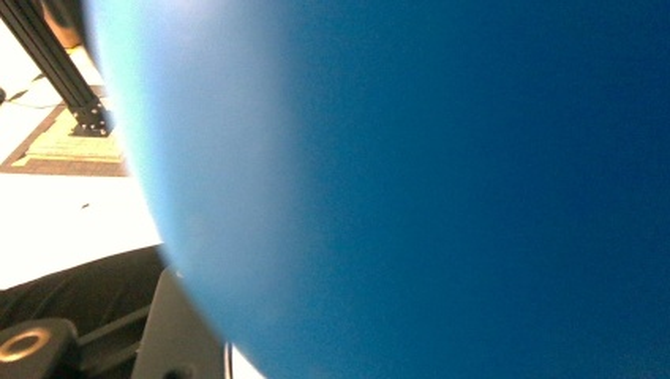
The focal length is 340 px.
What's the range from the camera to the blue wall seen at x=410, y=190, in metres? Number only.
0.05
i need the depth for the spot at x=446, y=190
Use metres. Number only.
0.04
How much distance separates the camera from the spot at x=119, y=201, in metres? Number only.
1.23
Which object lies further away from the lens, the spot at x=38, y=101 or the spot at x=86, y=188?
spot at x=38, y=101
